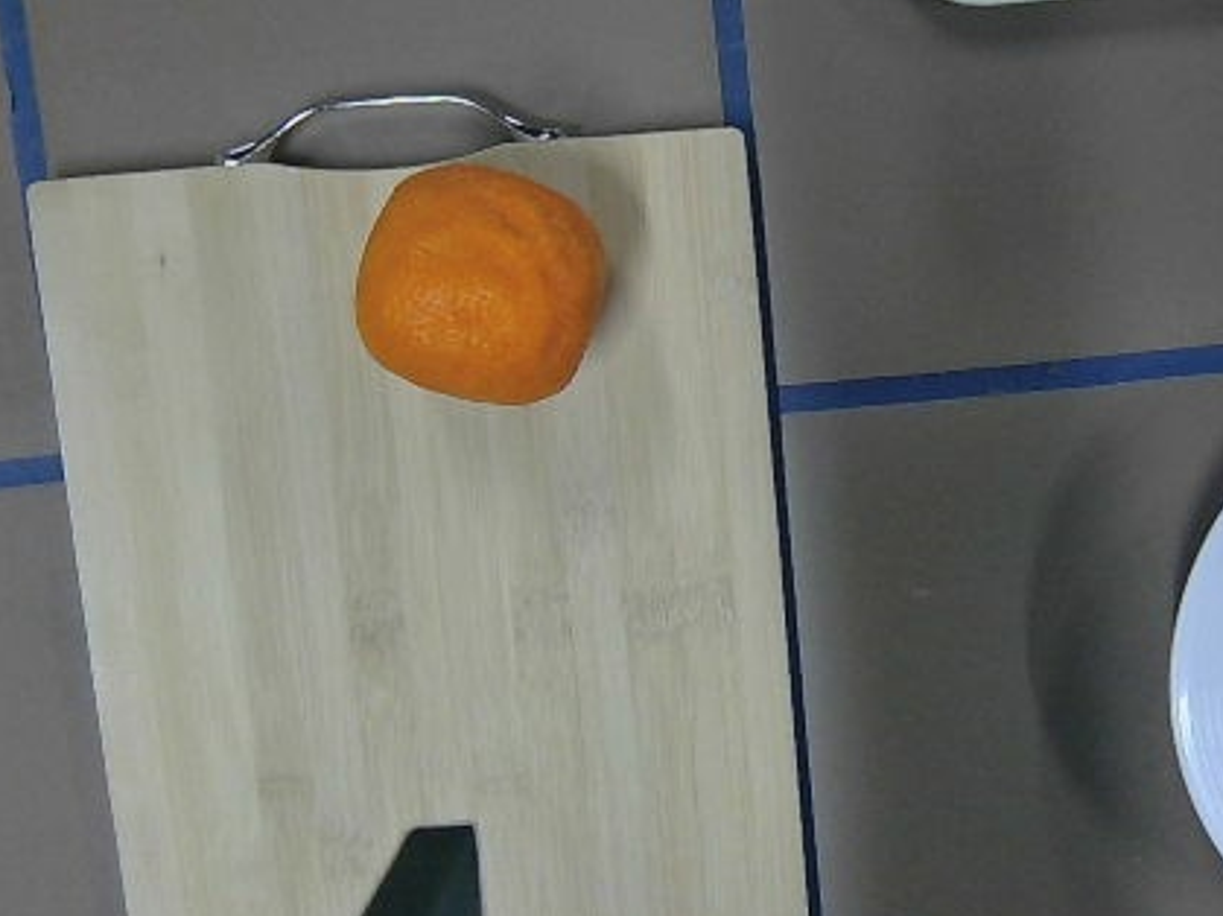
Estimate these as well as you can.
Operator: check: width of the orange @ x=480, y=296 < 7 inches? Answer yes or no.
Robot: Yes.
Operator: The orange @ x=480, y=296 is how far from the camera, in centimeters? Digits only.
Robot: 38.7
